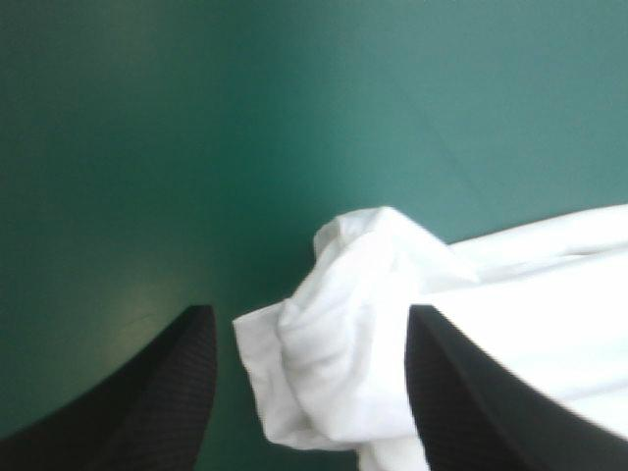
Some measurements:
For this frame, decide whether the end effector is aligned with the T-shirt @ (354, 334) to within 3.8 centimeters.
no
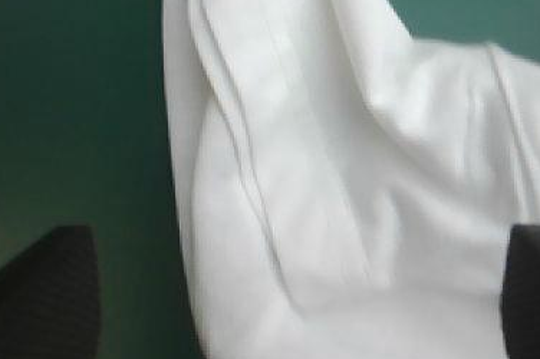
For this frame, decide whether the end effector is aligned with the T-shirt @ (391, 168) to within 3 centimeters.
no
